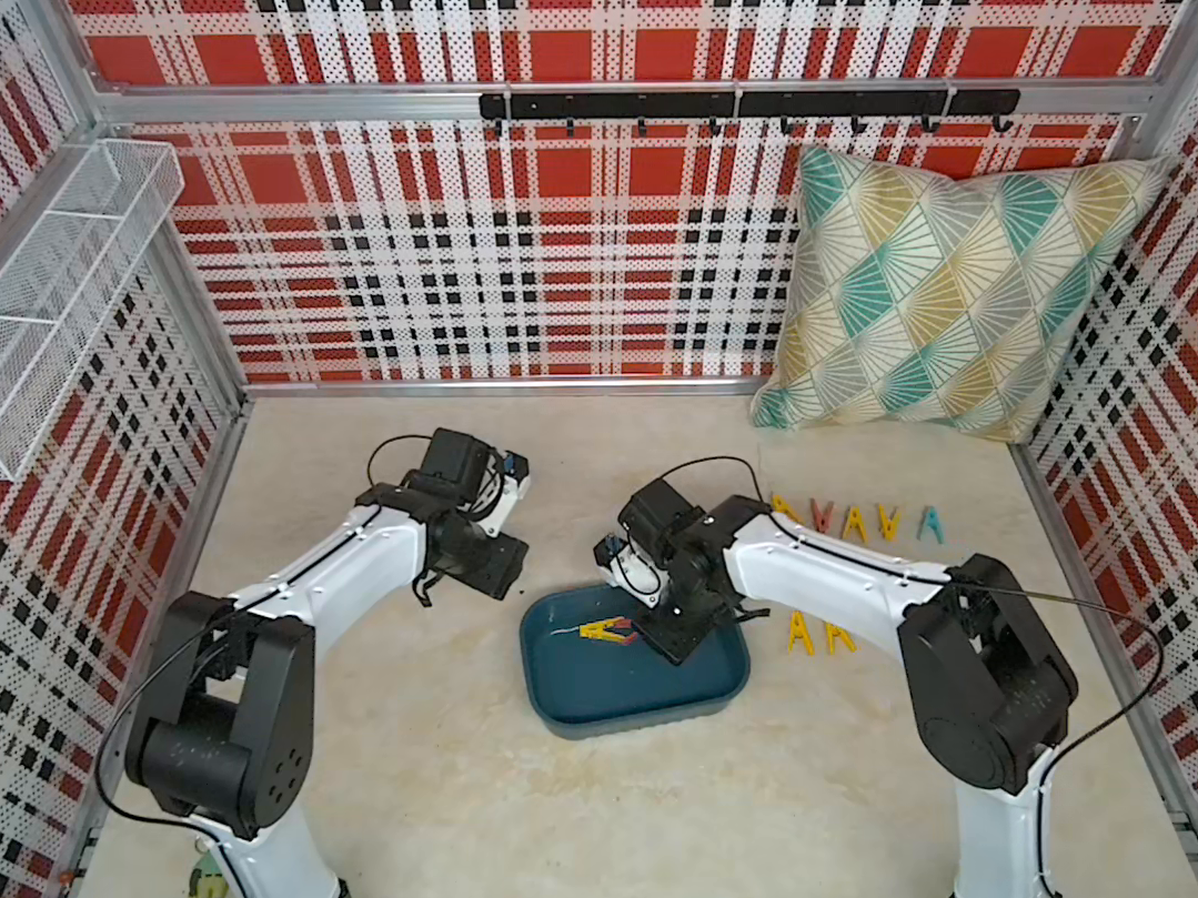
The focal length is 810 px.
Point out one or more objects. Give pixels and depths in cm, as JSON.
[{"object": "teal plastic storage tray", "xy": [582, 677], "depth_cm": 94.7}, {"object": "yellow clothespin eleventh", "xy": [801, 636], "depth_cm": 96.7}, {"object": "patterned green yellow pillow", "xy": [912, 296], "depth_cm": 95.7}, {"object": "black hook rail", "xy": [838, 106], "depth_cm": 92.3}]
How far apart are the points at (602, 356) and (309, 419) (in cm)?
45.8
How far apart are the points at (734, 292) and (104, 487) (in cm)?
86.2
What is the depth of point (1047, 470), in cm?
118.2
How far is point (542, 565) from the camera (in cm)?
103.6
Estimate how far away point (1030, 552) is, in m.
1.069
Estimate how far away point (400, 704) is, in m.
0.923
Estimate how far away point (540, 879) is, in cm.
81.0
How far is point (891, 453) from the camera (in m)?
1.147
